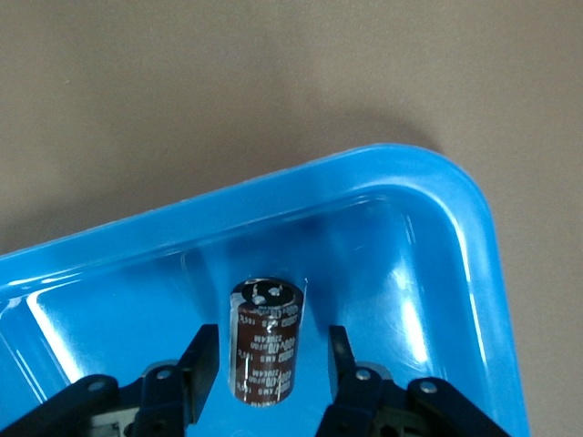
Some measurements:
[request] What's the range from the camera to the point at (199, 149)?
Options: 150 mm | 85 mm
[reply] 150 mm
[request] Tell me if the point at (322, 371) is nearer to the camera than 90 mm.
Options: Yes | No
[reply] No
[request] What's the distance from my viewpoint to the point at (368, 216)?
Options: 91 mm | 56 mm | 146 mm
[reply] 146 mm
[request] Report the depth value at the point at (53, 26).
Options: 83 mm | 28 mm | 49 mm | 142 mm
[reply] 142 mm
